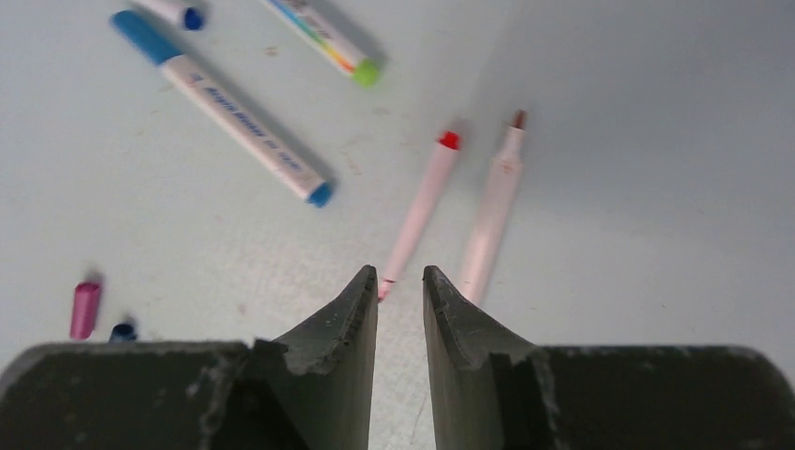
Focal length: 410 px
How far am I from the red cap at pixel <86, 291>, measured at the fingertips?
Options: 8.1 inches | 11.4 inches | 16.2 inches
8.1 inches
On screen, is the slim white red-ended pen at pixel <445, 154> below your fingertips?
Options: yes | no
no
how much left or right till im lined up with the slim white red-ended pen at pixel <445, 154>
right by 0.7 inches
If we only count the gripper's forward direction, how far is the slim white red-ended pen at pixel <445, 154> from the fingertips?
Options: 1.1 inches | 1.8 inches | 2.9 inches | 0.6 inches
1.8 inches
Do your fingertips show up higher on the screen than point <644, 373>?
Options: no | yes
yes
